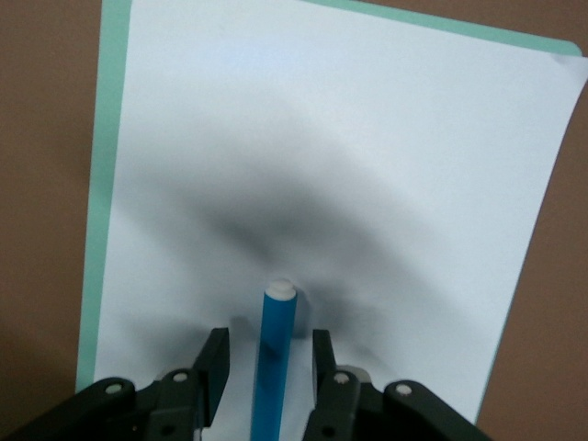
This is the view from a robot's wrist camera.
What's the distance between the notepad at (368, 165) and the short light-blue marker at (273, 363)? Use cm. 10.9
Based on this photo, what's the distance between point (561, 293) and point (197, 84)? Use cm. 21.4
depth from camera for the notepad at (368, 165)
Use cm. 17.3
camera to the short light-blue marker at (273, 363) distance pls
Use cm. 17.7
How long would a straight line from point (450, 390) to point (487, 408) be? Use cm. 2.5
Range to point (269, 283)? Use cm. 18.3
dist point (172, 267) to point (179, 302)? Use cm. 1.9
